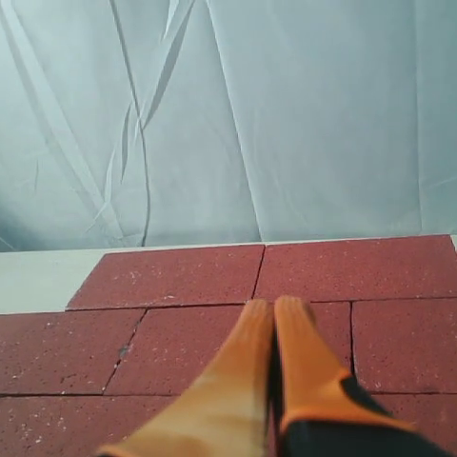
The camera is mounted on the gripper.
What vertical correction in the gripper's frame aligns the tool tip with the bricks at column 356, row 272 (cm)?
19.3cm down
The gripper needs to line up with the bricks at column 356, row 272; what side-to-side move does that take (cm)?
9.7cm to the right
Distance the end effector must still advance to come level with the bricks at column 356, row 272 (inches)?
Roughly 15.4in
